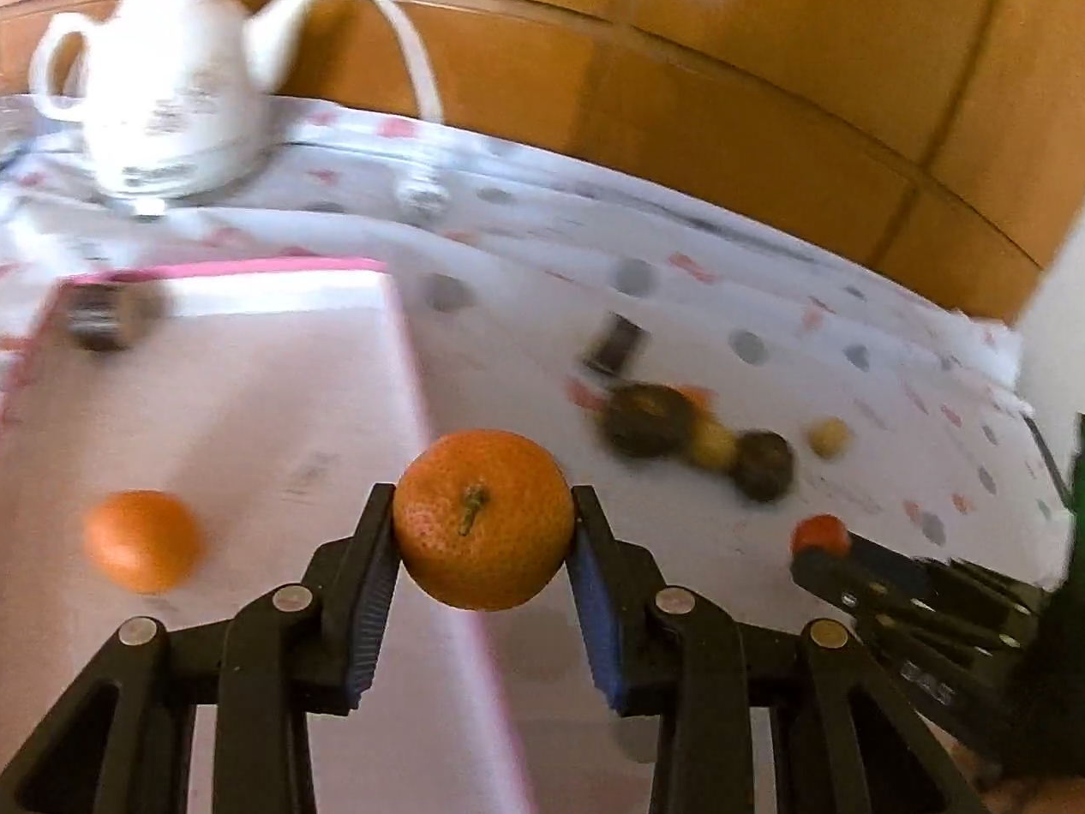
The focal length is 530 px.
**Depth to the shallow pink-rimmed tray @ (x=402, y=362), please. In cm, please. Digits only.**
24.4

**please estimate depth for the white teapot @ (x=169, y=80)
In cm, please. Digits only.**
26.8

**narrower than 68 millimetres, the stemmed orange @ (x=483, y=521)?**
Yes

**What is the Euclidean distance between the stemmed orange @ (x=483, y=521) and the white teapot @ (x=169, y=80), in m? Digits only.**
0.343

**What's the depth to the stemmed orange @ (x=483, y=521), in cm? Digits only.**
9.6

